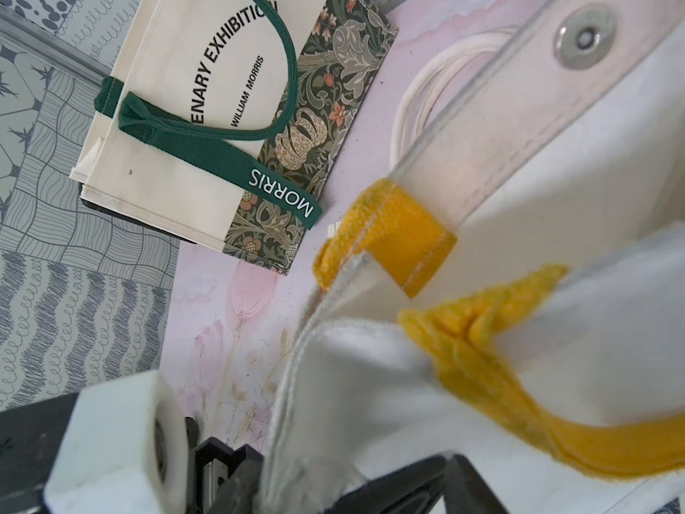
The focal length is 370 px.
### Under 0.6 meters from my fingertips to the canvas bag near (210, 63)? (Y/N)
Y

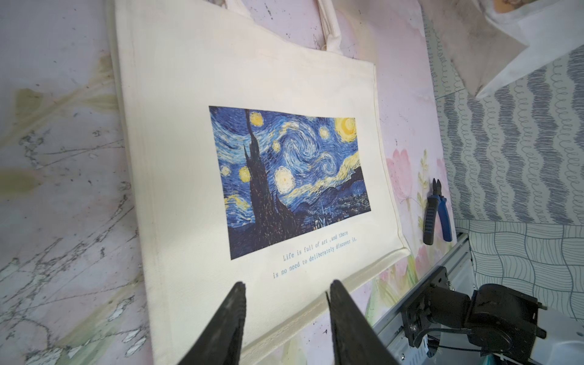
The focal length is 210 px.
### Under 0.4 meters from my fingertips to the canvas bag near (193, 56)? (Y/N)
Y

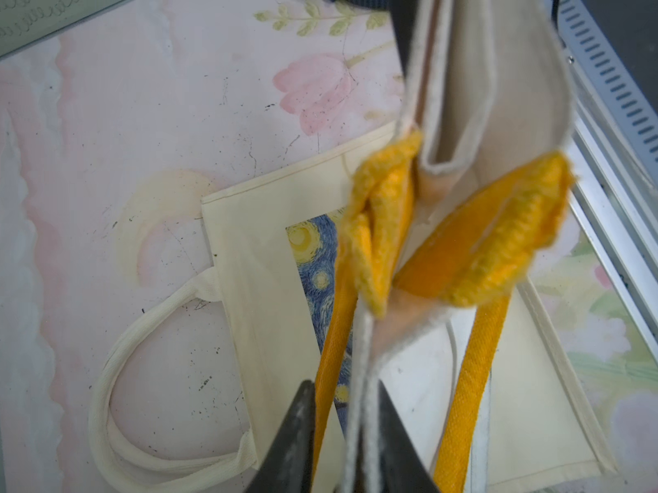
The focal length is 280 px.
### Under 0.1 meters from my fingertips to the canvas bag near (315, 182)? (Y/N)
N

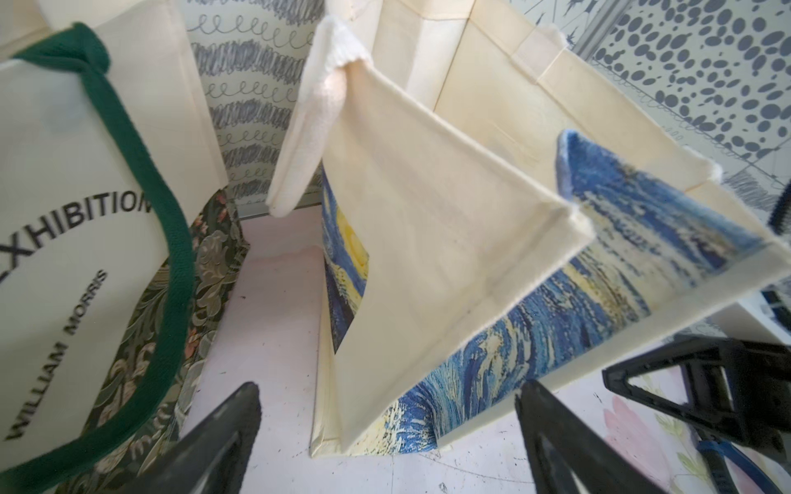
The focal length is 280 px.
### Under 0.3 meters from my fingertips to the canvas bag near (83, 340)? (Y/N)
Y

